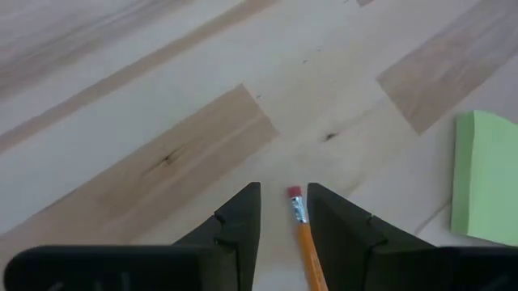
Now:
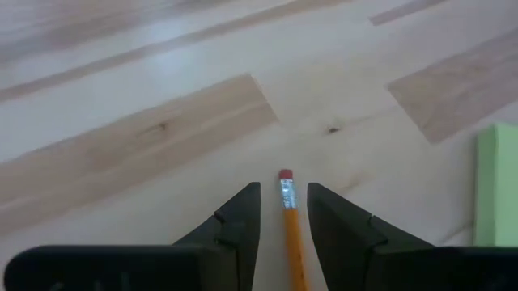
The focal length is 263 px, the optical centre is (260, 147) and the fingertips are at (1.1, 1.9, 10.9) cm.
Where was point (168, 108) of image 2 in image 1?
[168, 139]
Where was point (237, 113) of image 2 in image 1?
[238, 133]
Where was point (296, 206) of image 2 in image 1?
[307, 220]
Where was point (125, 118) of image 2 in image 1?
[125, 157]
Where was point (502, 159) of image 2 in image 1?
[477, 147]
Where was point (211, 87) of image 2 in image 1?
[206, 107]
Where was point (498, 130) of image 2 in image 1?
[474, 117]
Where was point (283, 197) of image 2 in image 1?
[295, 213]
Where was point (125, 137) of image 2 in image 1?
[131, 177]
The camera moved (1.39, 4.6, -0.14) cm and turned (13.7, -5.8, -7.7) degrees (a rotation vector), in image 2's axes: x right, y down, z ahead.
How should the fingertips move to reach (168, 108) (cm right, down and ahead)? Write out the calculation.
In image 1: (168, 139)
Lens distortion: small
Corrected for the turn = (168, 139) rotated by (-13.7, 5.8, 7.7) degrees = (193, 191)
Parallax in y = 191 - 108 = 83 px
Pixels from centre = 191 - 147 = 44 px
Depth = (focal length × move down - pixels from centre × move ahead) / parallax = (263 × 4.6 - 44 × (-0.14)) / 83 = (1209.8 - (-6.16)) / 83 = 1215.96 / 83 = 14.7 cm
Right of the camera = (x - centre x) × depth / focal length = (168 - 260) × 14.7 / 263 = -5.1 cm
Down from the camera = (y - centre y) × depth / focal length = (108 - 147) × 14.7 / 263 = -2.2 cm
From the fingertips = (right, down, depth) - fingertips = (-5.1, -2.2, 14.7) - (1.1, 1.9, 10.9) = (-6.2, -4.1, 3.8) cm
Is that point where the fingertips would close? no
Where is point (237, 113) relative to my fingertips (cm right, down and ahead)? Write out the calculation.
In image 1: (238, 133)
Lens distortion: small
Corrected for the turn = (238, 133) rotated by (-13.7, 5.8, 7.7) degrees = (262, 195)
Parallax in y = 195 - 113 = 82 px
Pixels from centre = 195 - 147 = 48 px
Depth = (focal length × move down - pixels from centre × move ahead) / parallax = (263 × 4.6 - 48 × (-0.14)) / 82 = (1209.8 - (-6.72)) / 82 = 1216.52 / 82 = 14.8 cm
Right of the camera = (x - centre x) × depth / focal length = (237 - 260) × 14.8 / 263 = -1.3 cm
Down from the camera = (y - centre y) × depth / focal length = (113 - 147) × 14.8 / 263 = -1.9 cm
From the fingertips = (right, down, depth) - fingertips = (-1.3, -1.9, 14.8) - (1.1, 1.9, 10.9) = (-2.4, -3.8, 3.9) cm
Is that point where the fingertips would close? no
